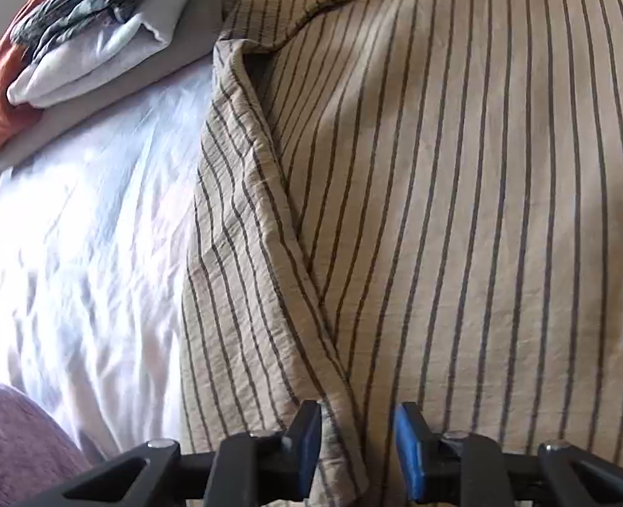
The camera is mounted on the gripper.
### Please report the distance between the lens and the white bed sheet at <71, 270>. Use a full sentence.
The camera depth at the white bed sheet at <71, 270> is 39.7 cm.

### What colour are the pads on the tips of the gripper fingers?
Blue

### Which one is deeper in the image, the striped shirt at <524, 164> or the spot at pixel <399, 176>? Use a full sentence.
Measured from the camera, the farther of the spot at pixel <399, 176> and the striped shirt at <524, 164> is the spot at pixel <399, 176>.

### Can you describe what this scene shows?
A striped piece of fabric, possibly a garment, lies spread out with part of it folded over on a pale, shiny sheet. A stack of folded cloth sits in the upper left corner, and something purplish shows at the lower left. Two dark gripper fingers reach in from the bottom edge.

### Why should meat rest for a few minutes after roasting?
So it keeps more of its juices when cut

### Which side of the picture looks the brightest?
The left side, where light shines on the sheet

